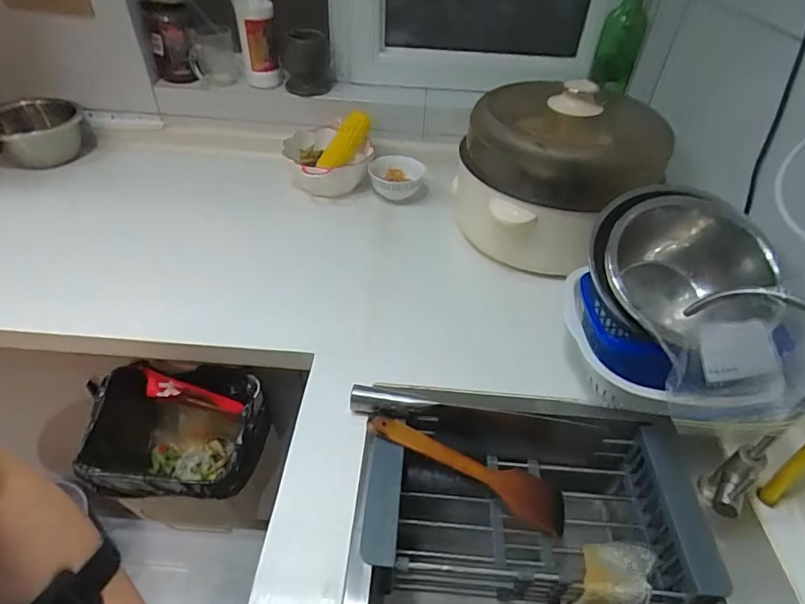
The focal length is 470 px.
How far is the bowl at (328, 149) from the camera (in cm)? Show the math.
Opposite edges: (282, 155), (370, 121)
True span ~ 18.9 cm
Span in the image = sqrt((370 - 282)**2 + (155 - 121)**2) = 94 px
Distance from the camera = focal length * true span / span in the image = 470 * 18.9 / 94 = 94.5 cm
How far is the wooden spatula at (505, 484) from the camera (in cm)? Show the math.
Opposite edges: (372, 417), (562, 533)
True span ~ 27.6 cm
Span in the image = sqrt((562 - 372)**2 + (533 - 417)**2) = 223 px
Distance from the camera = focal length * true span / span in the image = 470 * 27.6 / 223 = 58.2 cm
